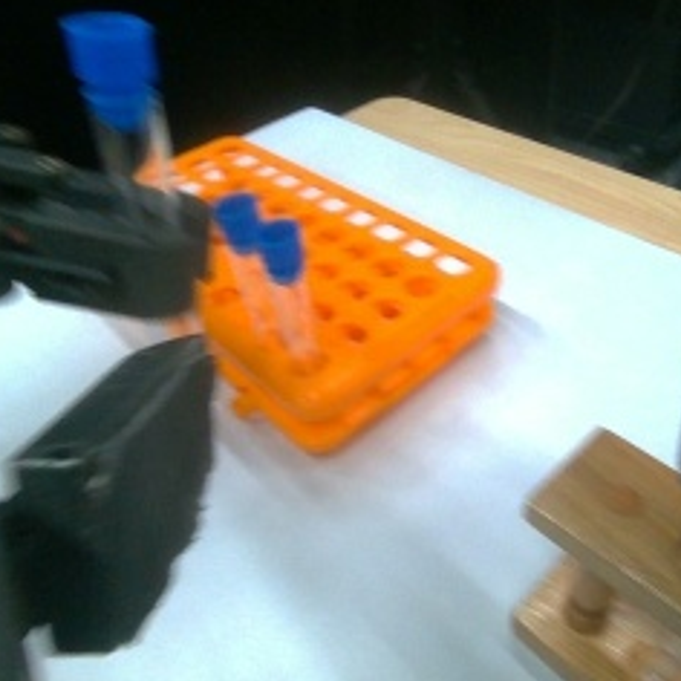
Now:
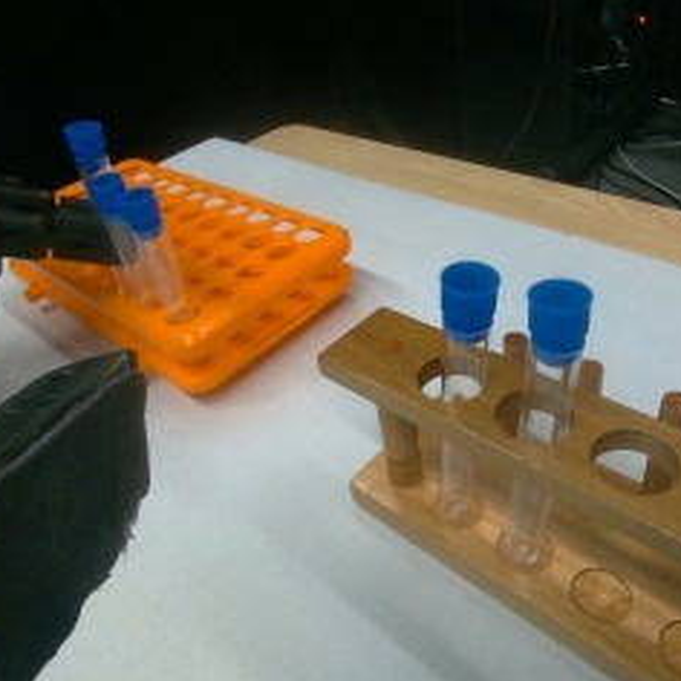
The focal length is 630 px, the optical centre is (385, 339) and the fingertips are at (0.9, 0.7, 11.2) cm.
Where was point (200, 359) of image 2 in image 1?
[327, 418]
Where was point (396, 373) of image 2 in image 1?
[643, 549]
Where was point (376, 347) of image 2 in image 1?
[608, 500]
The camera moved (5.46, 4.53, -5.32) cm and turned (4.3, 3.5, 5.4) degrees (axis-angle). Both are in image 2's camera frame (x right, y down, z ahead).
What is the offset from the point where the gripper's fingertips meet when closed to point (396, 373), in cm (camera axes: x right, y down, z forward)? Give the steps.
Match in image 1: (643, 549)
Lens distortion: small
Corrected for the turn = (643, 549) rotated by (-4.3, -3.5, -5.4) degrees = (626, 573)
Disparity in x = 626 - 396 = 230 px
Pixels from centre = 626 - 385 = 241 px
Depth = (focal length · move right - pixels from centre · move ahead) / disparity = (630 · 5.46 - 241 · (-5.32)) / 230 = (3439.8 - (-1282.12)) / 230 = 4721.92 / 230 = 20.5 cm
Right of the camera = (x - centre x) · depth / focal length = (396 - 385) · 20.5 / 630 = 0.4 cm
Down from the camera = (y - centre y) · depth / focal length = (373 - 339) · 20.5 / 630 = 1.1 cm
Offset = (right, down, depth) - fingertips = (0.4, 1.1, 20.5) - (0.9, 0.7, 11.2) = (-0.5, 0.4, 9.3) cm
Between the fingers? no
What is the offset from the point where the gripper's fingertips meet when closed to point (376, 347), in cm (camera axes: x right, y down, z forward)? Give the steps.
Match in image 1: (608, 500)
Lens distortion: small
Corrected for the turn = (608, 500) rotated by (-4.3, -3.5, -5.4) degrees = (586, 527)
Disparity in x = 586 - 376 = 210 px
Pixels from centre = 586 - 385 = 201 px
Depth = (focal length · move right - pixels from centre · move ahead) / disparity = (630 · 5.46 - 201 · (-5.32)) / 210 = (3439.8 - (-1069.32)) / 210 = 4509.12 / 210 = 21.5 cm
Right of the camera = (x - centre x) · depth / focal length = (376 - 385) · 21.5 / 630 = -0.3 cm
Down from the camera = (y - centre y) · depth / focal length = (347 - 339) · 21.5 / 630 = 0.3 cm
Offset = (right, down, depth) - fingertips = (-0.3, 0.3, 21.5) - (0.9, 0.7, 11.2) = (-1.2, -0.4, 10.3) cm
Between the fingers? no
